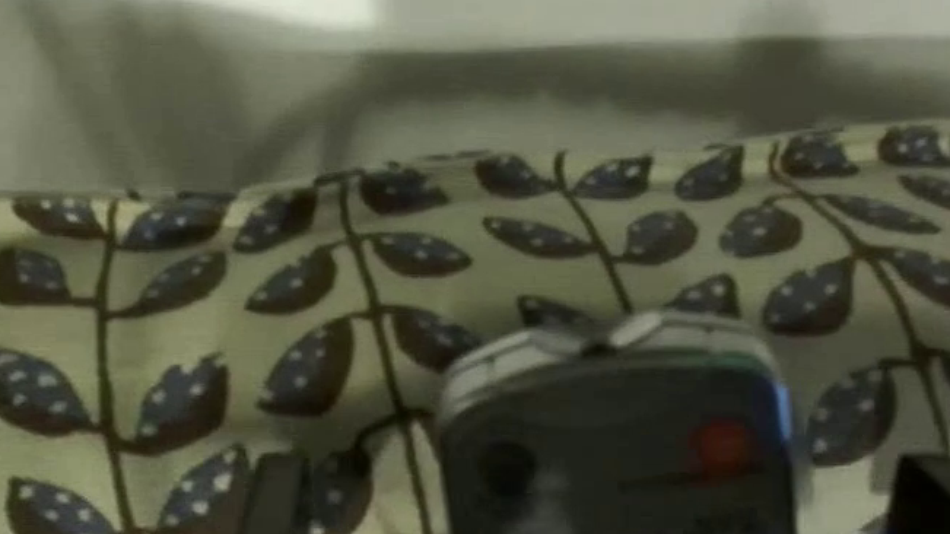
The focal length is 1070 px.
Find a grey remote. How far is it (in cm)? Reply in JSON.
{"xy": [625, 517], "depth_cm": 14.6}
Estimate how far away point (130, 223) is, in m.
0.19
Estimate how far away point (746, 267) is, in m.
0.19
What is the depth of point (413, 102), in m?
0.27
